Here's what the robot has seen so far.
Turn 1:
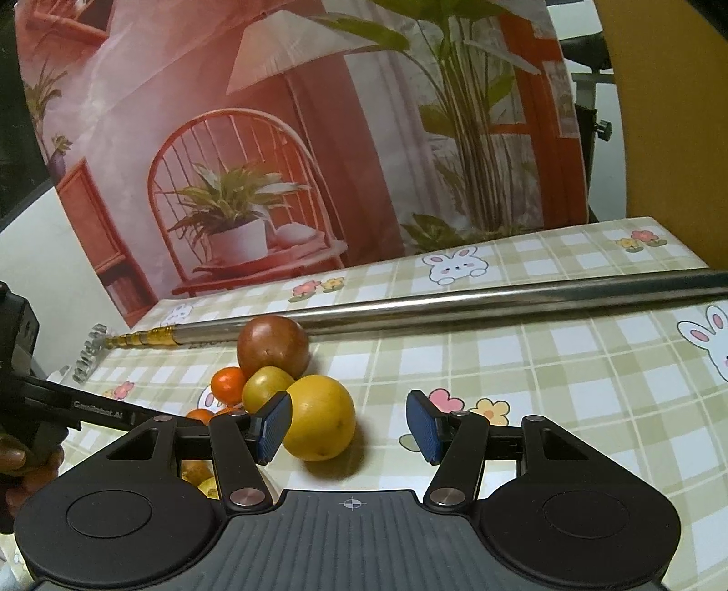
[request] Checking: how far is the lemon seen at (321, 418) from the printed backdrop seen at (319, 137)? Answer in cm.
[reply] That's roughly 51.1cm.
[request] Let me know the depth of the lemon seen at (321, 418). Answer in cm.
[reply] That's 20.2cm.
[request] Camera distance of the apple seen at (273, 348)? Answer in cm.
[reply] The apple seen at (273, 348) sits about 27.9cm away.
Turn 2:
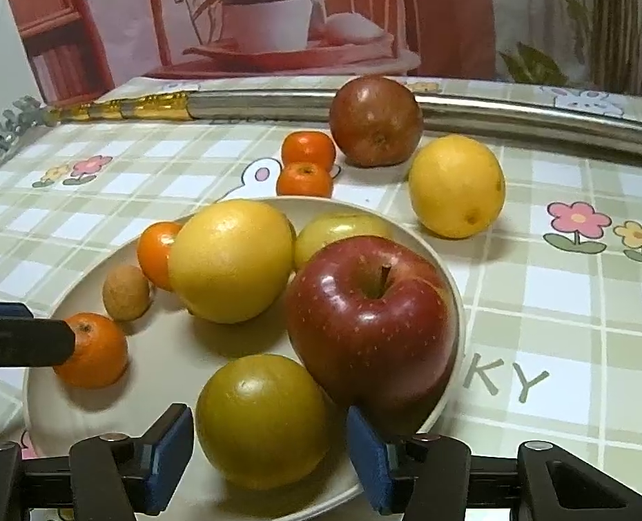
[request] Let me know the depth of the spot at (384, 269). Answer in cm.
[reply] Looks like 17.8cm.
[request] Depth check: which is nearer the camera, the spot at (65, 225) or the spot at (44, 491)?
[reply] That would be the spot at (44, 491).
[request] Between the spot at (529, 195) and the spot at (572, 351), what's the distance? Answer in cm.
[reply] The distance is about 13.1cm.
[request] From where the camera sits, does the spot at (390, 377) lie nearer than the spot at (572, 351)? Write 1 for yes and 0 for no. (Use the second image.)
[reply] 1
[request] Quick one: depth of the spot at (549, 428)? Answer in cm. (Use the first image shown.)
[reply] The spot at (549, 428) sits about 7.7cm away.
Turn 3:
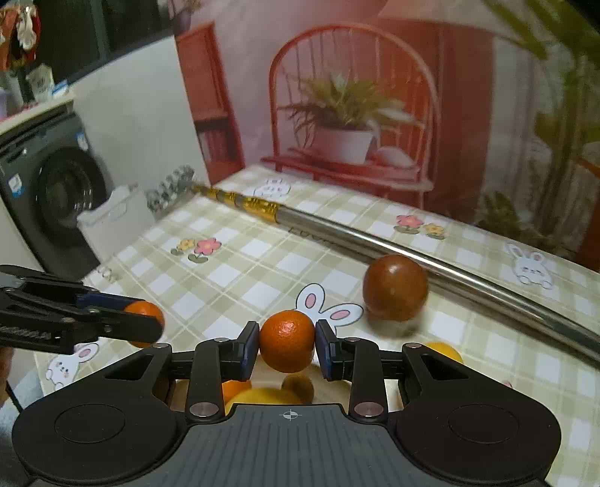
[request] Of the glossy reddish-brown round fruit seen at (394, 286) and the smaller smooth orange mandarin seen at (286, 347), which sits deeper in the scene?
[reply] The glossy reddish-brown round fruit is the more distant one.
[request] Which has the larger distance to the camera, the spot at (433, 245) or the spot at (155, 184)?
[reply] The spot at (155, 184).
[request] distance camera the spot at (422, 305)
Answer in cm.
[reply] Looks like 23.7cm.
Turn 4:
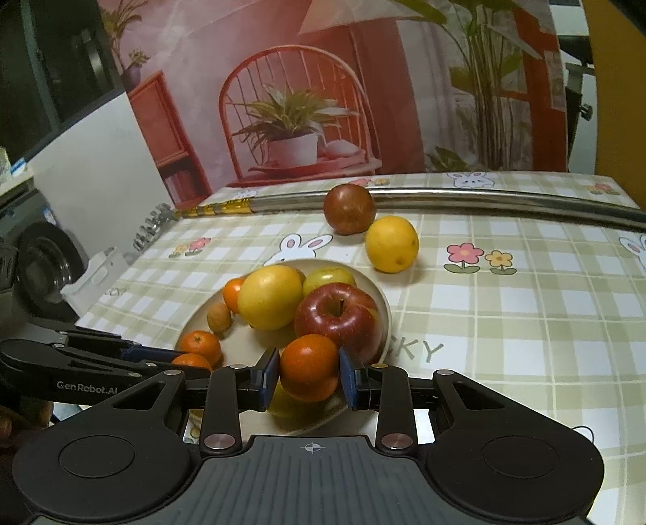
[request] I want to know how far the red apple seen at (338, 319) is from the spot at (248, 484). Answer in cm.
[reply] 14.9cm
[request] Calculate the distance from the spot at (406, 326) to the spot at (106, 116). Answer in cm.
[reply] Approximately 151.1cm.
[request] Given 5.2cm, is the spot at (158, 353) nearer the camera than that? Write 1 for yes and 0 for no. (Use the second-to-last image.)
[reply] 0
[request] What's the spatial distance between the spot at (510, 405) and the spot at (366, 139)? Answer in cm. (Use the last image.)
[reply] Approximately 72.2cm.
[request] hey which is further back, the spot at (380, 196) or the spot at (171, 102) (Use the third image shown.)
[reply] The farther one is the spot at (171, 102).
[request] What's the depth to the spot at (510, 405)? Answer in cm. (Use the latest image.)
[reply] 6.2cm from the camera.
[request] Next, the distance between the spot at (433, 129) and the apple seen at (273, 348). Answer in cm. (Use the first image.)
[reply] approx 45.9cm
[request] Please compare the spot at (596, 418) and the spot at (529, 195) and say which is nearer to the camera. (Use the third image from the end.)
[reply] I'd say the spot at (596, 418).
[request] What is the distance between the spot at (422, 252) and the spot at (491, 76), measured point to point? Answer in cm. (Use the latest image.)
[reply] About 51.2cm, straight-line.
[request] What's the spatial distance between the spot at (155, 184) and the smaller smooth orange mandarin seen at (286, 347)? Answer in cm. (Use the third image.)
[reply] approx 141.7cm
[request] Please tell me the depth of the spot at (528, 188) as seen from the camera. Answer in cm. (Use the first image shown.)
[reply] Roughly 51.8cm.
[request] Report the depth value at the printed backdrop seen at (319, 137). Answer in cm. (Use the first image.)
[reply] Close to 54.0cm.
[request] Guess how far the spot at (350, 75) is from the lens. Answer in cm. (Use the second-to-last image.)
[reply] I'd say 48.0cm.
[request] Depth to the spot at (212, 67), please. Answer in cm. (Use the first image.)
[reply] Around 46.6cm.
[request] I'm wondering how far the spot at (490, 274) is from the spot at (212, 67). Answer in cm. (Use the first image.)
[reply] Close to 59.4cm.
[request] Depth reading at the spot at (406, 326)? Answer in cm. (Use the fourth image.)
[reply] Roughly 24.4cm.
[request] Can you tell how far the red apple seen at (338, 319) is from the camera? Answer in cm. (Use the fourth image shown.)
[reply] It's about 19.0cm away.
